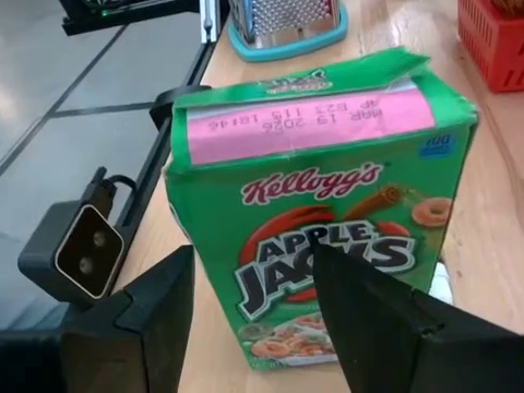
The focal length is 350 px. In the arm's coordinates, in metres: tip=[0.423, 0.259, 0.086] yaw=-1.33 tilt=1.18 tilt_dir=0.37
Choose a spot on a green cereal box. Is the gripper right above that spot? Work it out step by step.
Green cereal box: pixel (326, 218)
Where the gripper would land: (254, 258)
Gap right in the picture ≈ 0.023 m
Gap up in the picture ≈ -0.003 m
Picture right, in the arm's axes = (cos(yaw), sin(yaw)) = (cos(-1.33), sin(-1.33)) = (0.238, -0.971)
Picture up, in the arm's axes = (-sin(yaw), cos(yaw)) = (0.971, 0.238)
Move = gap right × picture right + gap up × picture up = 0.023 × (0.238, -0.971) + (-0.003) × (0.971, 0.238) = (0.003, -0.023) m
Target = tip + move = (0.423, 0.259) + (0.003, -0.023) = (0.426, 0.236) m
Length of the move = √(0.003² + (-0.023)²) = 0.023 m
Lined up (within 0.02 m)? 0.023 ≥ 0.02, so no
